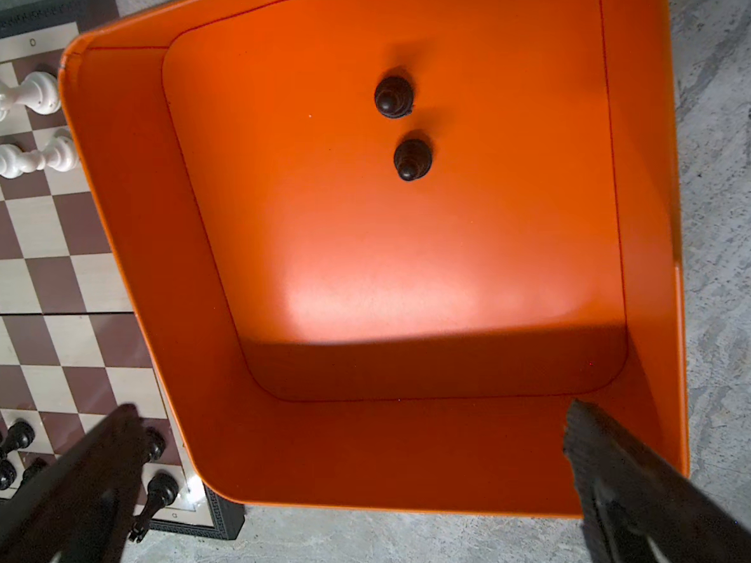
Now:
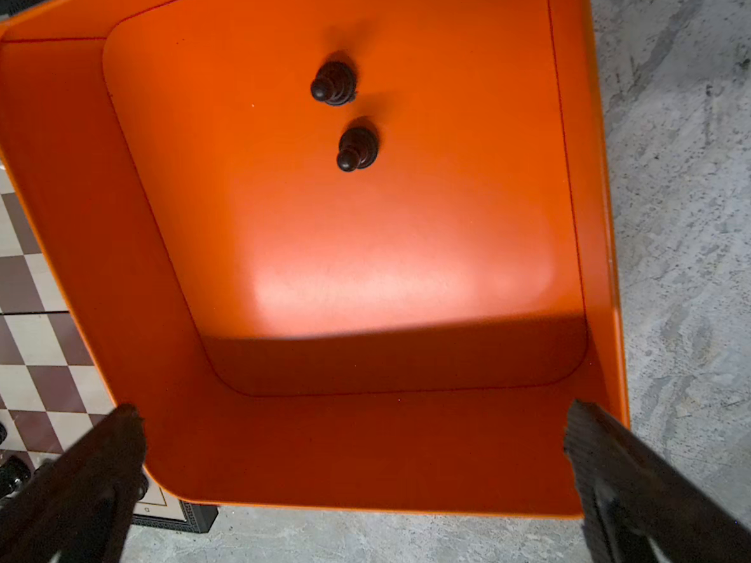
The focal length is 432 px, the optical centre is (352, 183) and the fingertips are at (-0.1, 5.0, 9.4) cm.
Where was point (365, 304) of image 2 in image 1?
[410, 310]
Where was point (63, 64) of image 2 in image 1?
[131, 71]
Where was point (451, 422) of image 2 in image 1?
[494, 428]
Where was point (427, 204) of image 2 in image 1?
[476, 215]
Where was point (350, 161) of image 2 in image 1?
[411, 171]
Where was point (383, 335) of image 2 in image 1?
[426, 341]
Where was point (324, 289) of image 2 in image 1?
[369, 295]
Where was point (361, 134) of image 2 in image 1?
[417, 146]
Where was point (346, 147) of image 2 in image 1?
[405, 158]
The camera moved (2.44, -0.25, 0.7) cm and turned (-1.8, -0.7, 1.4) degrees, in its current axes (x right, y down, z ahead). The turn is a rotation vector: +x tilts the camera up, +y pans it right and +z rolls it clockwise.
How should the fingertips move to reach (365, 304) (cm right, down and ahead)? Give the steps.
Match in image 1: (410, 310)
Lens distortion: small
Without the rotation = (410, 310) rotated by (1.8, 0.7, -1.4) degrees = (418, 294)
Shift in x = 418 - 365 = 53 px
Pixels from centre = 418 - 352 = 66 px
Depth = (focal length * move right - pixels from centre * move ahead) / shift = (432 * 2.44 - 66 * 0.7) / 53 = (1054.08 - 46.2) / 53 = 1007.88 / 53 = 19.0 cm
Right of the camera: about 0.6 cm
Down from the camera: about 5.0 cm
From the fingertips = (right, down, depth) - fingertips = (0.6, 5.0, 19.0) - (-0.1, 5.0, 9.4) = (0.7, 0.0, 9.6) cm
Between the fingers? no
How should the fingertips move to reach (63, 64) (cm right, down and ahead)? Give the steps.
Match in image 1: (131, 71)
Lens distortion: small
Without the rotation = (131, 71) rotated by (1.8, 0.7, -1.4) degrees = (133, 63)
Shift in x = 133 - 63 = 70 px
Pixels from centre = 133 - 352 = -219 px
Depth = (focal length * move right - pixels from centre * move ahead) / shift = (432 * 2.44 - (-219) * 0.7) / 70 = (1054.08 - (-153.3)) / 70 = 1207.38 / 70 = 17.2 cm
Right of the camera: about -11.7 cm
Down from the camera: about -4.4 cm
From the fingertips = (right, down, depth) - fingertips = (-11.7, -4.4, 17.2) - (-0.1, 5.0, 9.4) = (-11.6, -9.4, 7.8) cm
Between the fingers? no
